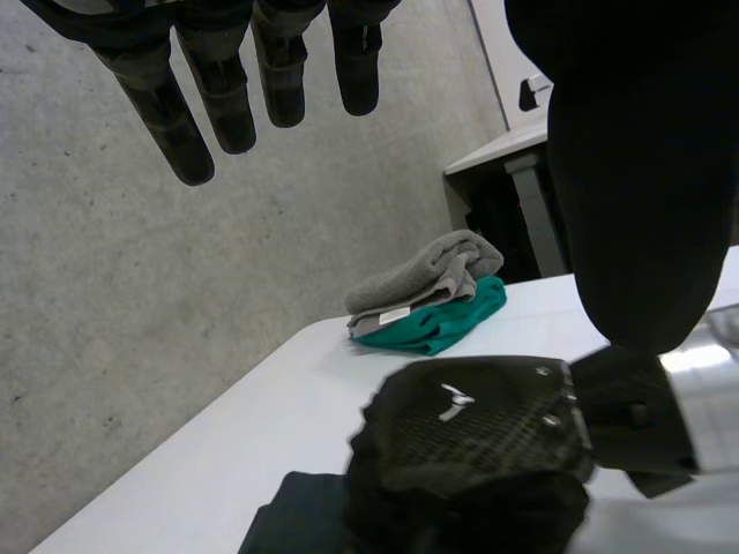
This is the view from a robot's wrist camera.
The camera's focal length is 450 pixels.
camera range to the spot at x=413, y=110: 1.62 m
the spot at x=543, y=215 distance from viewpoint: 1.59 m
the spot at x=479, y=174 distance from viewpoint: 1.87 m
